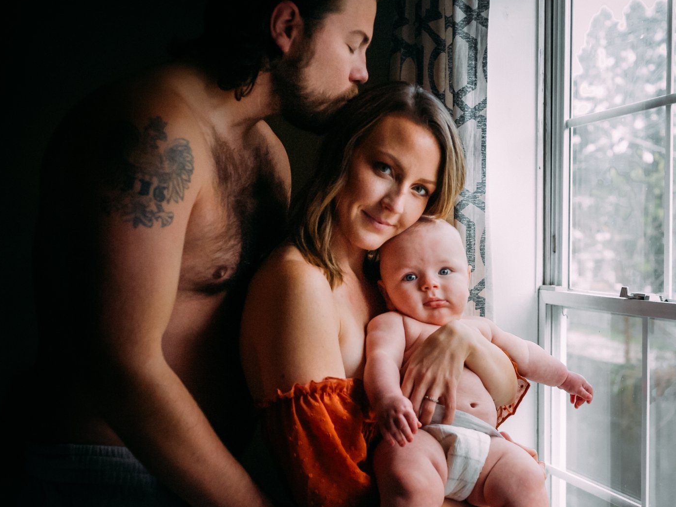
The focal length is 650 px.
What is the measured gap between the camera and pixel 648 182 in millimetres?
1482

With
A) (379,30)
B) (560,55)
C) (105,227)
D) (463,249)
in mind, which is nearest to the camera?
(105,227)

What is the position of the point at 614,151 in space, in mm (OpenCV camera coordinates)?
(701, -261, 1589)

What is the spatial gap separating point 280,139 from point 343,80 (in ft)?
0.51

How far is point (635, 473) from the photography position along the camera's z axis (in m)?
1.52

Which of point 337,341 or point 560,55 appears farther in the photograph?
point 560,55

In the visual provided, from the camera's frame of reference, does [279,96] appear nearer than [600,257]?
Yes

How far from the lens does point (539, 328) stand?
1785 mm

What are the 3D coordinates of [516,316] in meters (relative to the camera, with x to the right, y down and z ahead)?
(0.50, 0.18, 1.77)

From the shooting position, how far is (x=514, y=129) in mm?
1745

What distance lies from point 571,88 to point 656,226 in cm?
50

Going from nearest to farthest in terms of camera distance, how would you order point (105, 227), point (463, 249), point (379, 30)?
1. point (105, 227)
2. point (463, 249)
3. point (379, 30)

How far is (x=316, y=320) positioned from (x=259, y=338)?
0.33 feet

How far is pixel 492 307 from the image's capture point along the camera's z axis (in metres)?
1.61

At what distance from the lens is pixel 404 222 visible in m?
1.18

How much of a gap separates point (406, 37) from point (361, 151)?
1.51 feet

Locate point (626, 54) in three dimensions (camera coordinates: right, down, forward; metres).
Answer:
(0.71, -0.49, 1.55)

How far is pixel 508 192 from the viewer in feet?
5.70

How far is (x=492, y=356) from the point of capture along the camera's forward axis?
3.94 ft

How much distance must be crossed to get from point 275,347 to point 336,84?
49cm

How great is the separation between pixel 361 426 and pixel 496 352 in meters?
0.31

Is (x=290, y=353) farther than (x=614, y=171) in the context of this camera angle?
No

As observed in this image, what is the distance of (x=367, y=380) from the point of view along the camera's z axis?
44.0 inches
